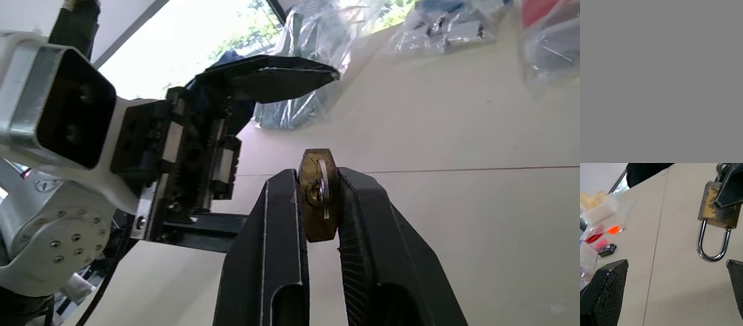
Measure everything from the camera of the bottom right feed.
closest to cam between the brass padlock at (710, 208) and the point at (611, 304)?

point at (611, 304)

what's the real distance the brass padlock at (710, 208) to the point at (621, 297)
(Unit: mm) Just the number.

71

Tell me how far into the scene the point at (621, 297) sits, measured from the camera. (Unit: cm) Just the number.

8.4

